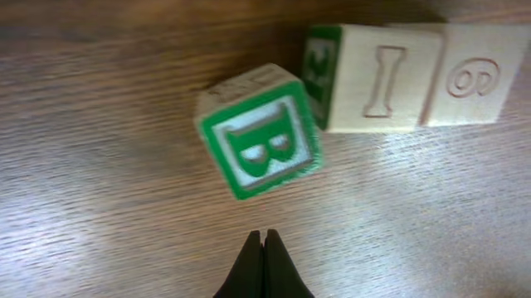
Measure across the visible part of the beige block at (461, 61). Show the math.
Actual span ≈ 3.1 cm
Edge pixels: (461, 24), (461, 124)
Apparent span = 124 − 24 = 100 px
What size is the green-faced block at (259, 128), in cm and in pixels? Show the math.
Actual span ≈ 3.8 cm
Edge pixels: (238, 77), (282, 183)
Apparent span = √((282 − 238)² + (183 − 77)²) = 115 px
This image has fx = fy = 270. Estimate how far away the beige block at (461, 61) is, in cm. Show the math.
Depth = focal length × actual span / apparent span = 270 × 3.1 / 100 = 8.4 cm
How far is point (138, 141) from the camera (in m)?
0.100
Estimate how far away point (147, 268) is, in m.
0.126
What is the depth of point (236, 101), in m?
0.073
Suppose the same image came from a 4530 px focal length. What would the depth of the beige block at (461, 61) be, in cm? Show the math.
Depth = focal length × actual span / apparent span = 4530 × 3.1 / 100 = 140.4 cm
